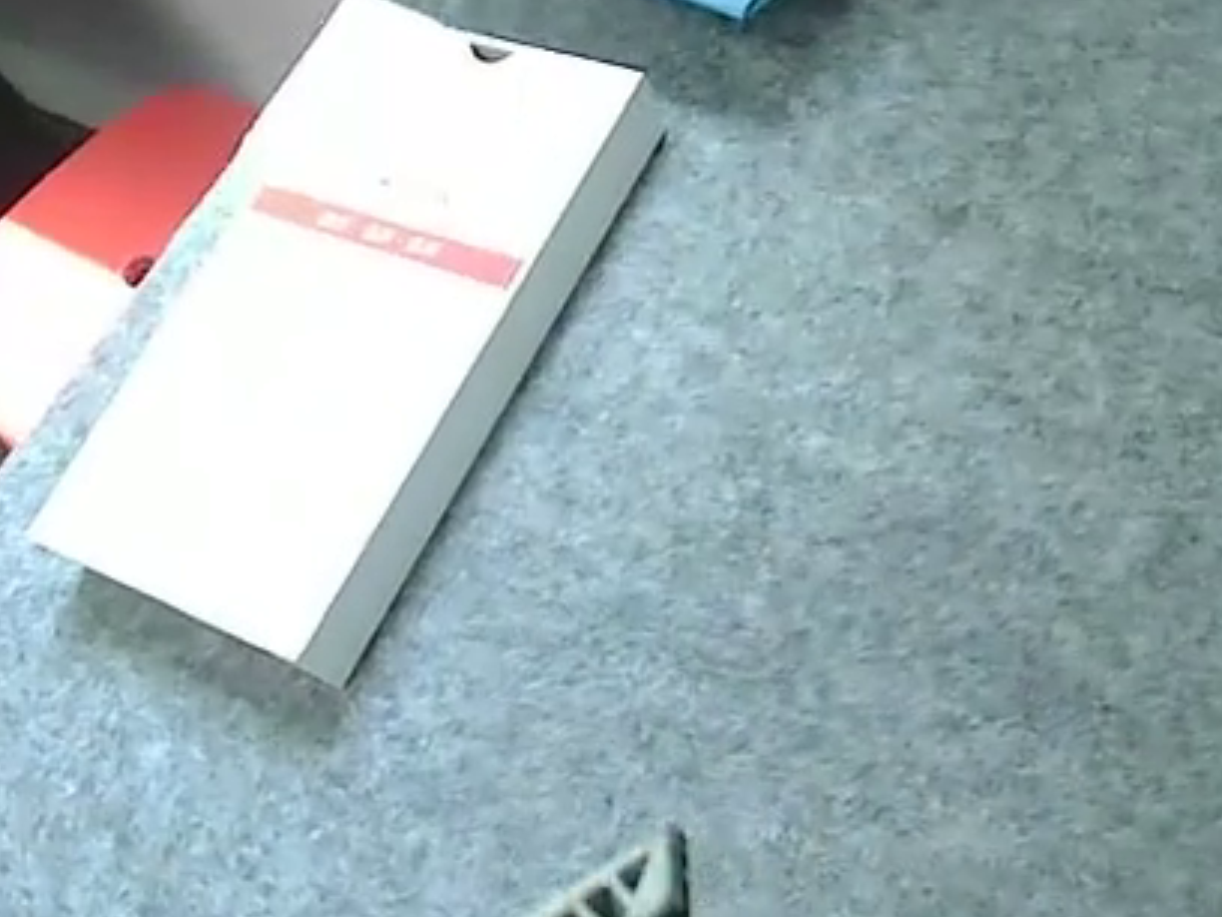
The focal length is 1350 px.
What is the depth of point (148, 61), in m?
1.009
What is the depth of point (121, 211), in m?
0.755
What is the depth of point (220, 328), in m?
0.371
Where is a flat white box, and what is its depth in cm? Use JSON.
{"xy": [336, 322], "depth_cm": 36.2}
